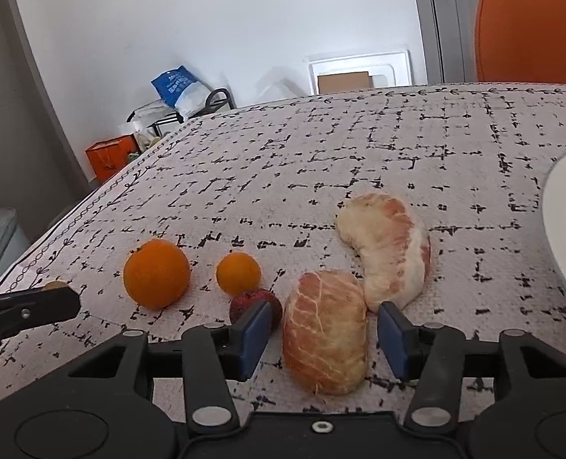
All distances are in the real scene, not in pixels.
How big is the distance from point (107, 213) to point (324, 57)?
4.938ft

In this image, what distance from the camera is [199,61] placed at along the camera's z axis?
1.837 m

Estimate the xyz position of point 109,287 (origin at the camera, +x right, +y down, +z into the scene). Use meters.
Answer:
(-0.128, 0.042, 0.250)

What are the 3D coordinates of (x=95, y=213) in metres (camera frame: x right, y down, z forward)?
(-0.205, -0.016, 0.369)

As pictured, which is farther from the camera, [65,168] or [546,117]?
[65,168]

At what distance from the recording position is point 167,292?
20.8 cm

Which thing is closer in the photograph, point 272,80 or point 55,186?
point 272,80

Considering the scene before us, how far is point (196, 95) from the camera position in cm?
179.5

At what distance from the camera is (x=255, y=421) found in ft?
0.191

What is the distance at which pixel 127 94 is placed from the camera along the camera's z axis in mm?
2126

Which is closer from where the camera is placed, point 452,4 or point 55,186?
point 452,4

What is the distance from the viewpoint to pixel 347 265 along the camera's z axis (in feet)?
0.667

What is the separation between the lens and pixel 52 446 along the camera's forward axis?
1.73 inches

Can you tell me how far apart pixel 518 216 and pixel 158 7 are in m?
2.097

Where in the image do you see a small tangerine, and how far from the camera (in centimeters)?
(238, 273), 19.8 centimeters

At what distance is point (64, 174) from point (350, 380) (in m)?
2.883

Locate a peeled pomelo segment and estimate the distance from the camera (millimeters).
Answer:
(325, 345), 131 millimeters

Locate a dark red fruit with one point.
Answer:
(248, 299)

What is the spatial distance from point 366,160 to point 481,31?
41.2cm

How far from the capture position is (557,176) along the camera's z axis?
14.8cm
